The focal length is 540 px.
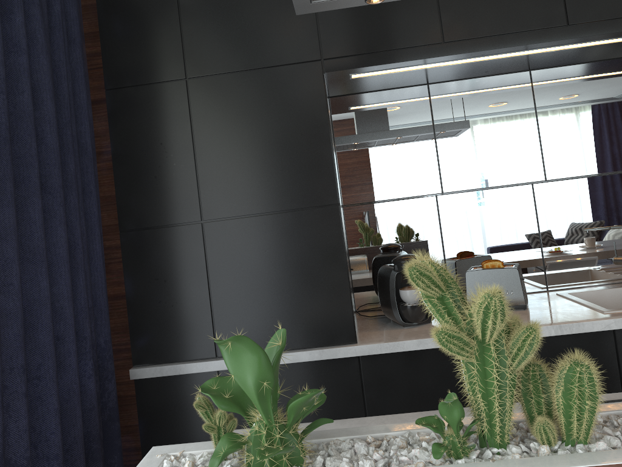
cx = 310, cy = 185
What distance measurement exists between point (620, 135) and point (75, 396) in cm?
259

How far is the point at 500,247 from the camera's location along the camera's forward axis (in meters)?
2.78

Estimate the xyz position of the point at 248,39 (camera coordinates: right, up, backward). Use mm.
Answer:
(-260, 607, -2239)

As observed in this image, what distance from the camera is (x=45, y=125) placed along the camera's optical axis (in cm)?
185

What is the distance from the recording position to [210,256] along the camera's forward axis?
221cm

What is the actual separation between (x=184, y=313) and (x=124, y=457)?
25.2 inches

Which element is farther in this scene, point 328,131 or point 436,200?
point 436,200

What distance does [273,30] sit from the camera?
7.33 feet

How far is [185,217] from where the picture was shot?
2.22 metres

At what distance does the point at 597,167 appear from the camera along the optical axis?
102 inches

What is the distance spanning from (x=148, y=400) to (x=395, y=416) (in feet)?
4.09

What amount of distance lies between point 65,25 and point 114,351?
133cm

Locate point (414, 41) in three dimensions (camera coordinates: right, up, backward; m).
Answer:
(0.42, 0.59, -2.19)

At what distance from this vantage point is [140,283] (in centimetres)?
222

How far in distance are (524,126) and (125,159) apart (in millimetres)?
1862

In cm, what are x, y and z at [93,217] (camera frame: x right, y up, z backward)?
(-86, -13, -213)

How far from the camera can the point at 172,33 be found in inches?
89.1

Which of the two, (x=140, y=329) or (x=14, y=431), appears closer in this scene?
(x=14, y=431)

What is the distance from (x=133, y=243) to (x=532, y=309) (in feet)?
5.75

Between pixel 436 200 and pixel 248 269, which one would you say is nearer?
pixel 248 269

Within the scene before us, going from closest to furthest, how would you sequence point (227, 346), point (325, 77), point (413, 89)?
1. point (227, 346)
2. point (325, 77)
3. point (413, 89)

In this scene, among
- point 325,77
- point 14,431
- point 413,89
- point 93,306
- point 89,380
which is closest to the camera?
point 14,431

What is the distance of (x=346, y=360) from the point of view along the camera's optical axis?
2.15 meters
